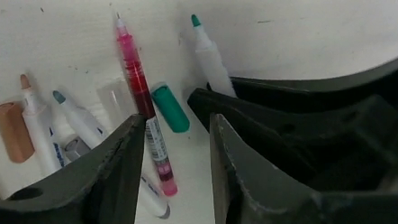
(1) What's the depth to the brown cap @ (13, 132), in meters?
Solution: 0.180m
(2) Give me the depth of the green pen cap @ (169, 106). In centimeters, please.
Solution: 21.7cm
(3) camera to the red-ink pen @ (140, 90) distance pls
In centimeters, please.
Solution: 20.7cm
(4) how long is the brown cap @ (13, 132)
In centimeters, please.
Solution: 3.3cm
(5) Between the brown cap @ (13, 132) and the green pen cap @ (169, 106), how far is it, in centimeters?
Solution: 8.6cm
